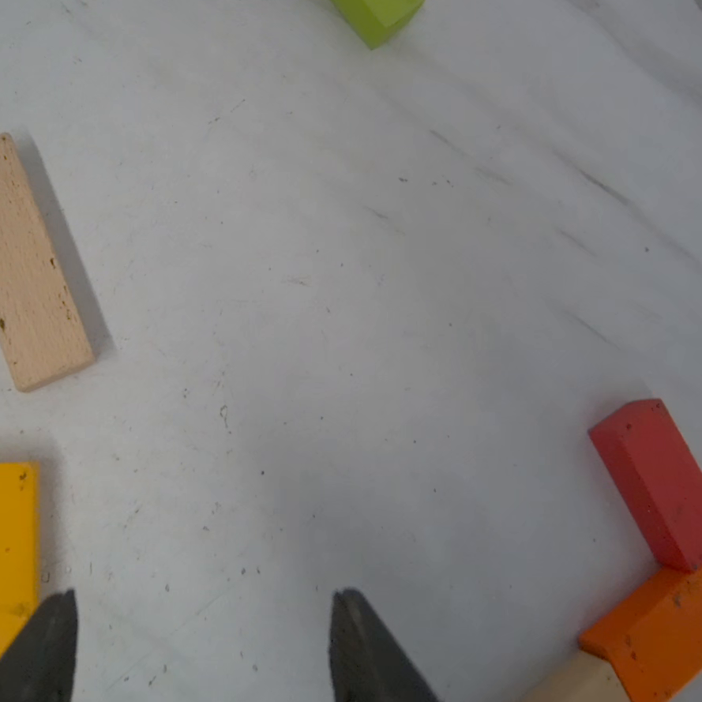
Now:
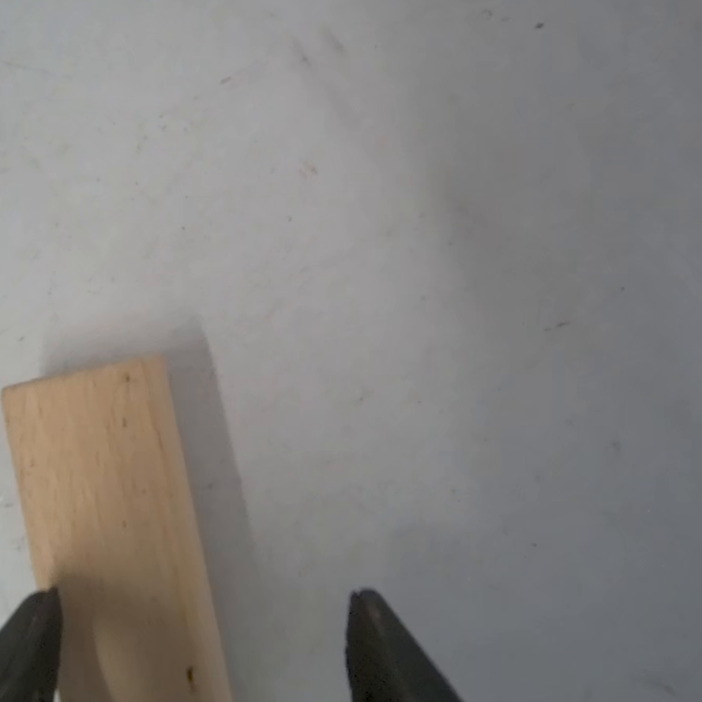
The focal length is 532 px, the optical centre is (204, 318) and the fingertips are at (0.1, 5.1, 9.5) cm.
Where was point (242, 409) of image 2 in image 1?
[58, 175]
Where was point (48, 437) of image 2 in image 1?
out of view
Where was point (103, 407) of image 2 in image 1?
out of view
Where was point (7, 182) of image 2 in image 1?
out of view
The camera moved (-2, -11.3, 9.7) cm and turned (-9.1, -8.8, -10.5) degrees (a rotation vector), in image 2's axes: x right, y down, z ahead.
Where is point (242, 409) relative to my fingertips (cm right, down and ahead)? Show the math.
In image 1: (58, 175)
Lens distortion: small
Corrected for the turn = (58, 175) rotated by (9.1, 8.8, 10.5) degrees = (174, 67)
Parallax in y = 67 - 409 = -342 px
Pixels from centre = 67 - 318 = -251 px
Depth = (focal length · move down - pixels from centre · move ahead) / parallax = (532 · (-11.3) - (-251) · 9.7) / (-342) = (-6011.6 - (-2434.7)) / (-342) = -3576.9 / (-342) = 10.5 cm
Right of the camera = (x - centre x) · depth / focal length = (242 - 204) · 10.5 / 532 = 0.8 cm
Down from the camera = (y - centre y) · depth / focal length = (409 - 318) · 10.5 / 532 = 1.8 cm
Offset = (right, down, depth) - fingertips = (0.8, 1.8, 10.5) - (0.1, 5.1, 9.5) = (0.7, -3.3, 1.0) cm
Between the fingers? no
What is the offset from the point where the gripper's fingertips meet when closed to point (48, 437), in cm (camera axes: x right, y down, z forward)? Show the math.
In image 1: out of view, so can't triangulate
Estimated depth ≈ 9.9 cm
Right of the camera ≈ -2.9 cm
Down from the camera ≈ 2.0 cm
Offset = (right, down, depth) - fingertips = (-2.9, 2.0, 9.9) - (0.1, 5.1, 9.5) = (-3.0, -3.1, 0.4) cm
Between the fingers? no
